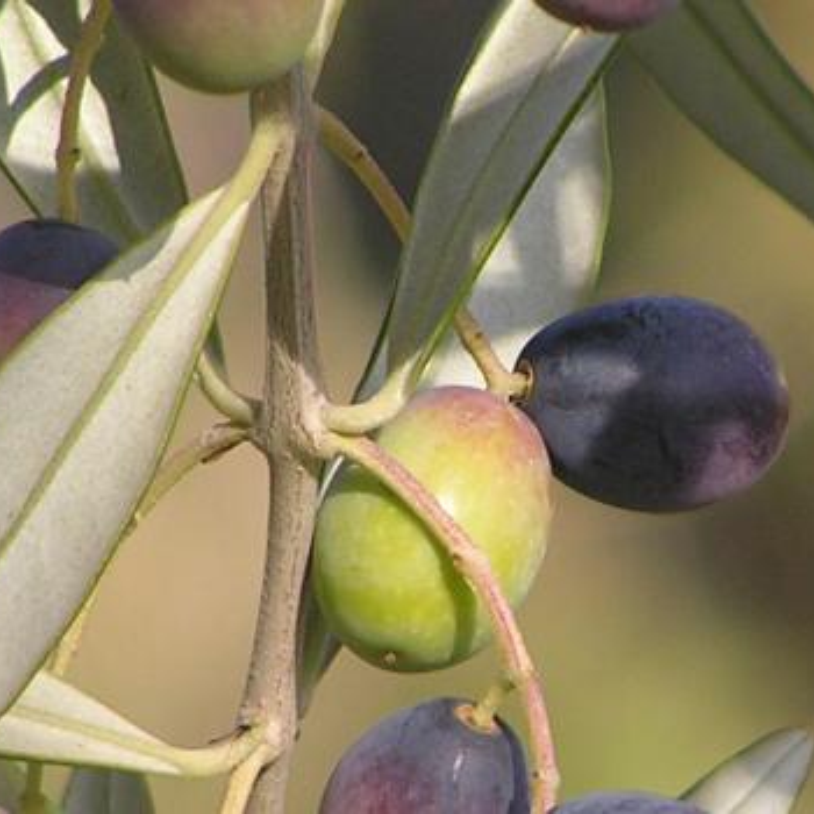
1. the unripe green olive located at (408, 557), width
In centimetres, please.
Measured across, the unripe green olive located at (408, 557) comes to 1.4 cm.
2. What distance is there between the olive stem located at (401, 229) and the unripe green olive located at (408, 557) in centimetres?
The distance separating the olive stem located at (401, 229) and the unripe green olive located at (408, 557) is roughly 2.6 cm.
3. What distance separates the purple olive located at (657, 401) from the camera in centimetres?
The distance between the lens and the purple olive located at (657, 401) is 28.9 cm.
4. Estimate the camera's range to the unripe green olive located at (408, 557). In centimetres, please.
The unripe green olive located at (408, 557) is at a depth of 26.7 cm.
